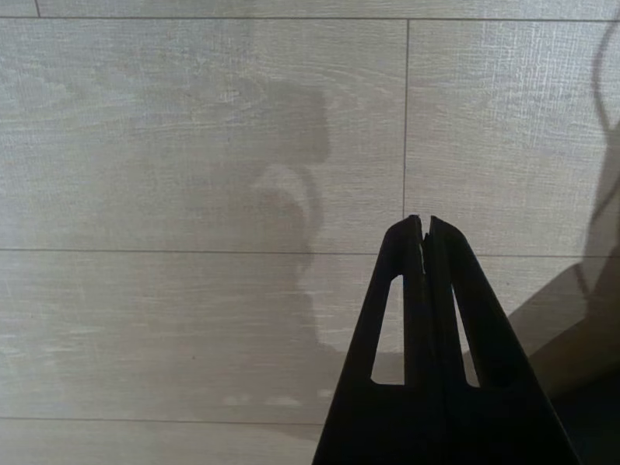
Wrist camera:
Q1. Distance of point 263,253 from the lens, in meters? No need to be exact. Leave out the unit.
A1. 0.48

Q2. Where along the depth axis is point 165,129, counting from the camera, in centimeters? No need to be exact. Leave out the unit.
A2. 45

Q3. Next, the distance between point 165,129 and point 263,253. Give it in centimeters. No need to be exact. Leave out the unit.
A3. 13

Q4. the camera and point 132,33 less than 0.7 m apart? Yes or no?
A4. yes

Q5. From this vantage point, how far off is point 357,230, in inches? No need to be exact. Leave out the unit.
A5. 18

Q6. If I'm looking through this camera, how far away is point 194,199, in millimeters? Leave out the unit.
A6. 468

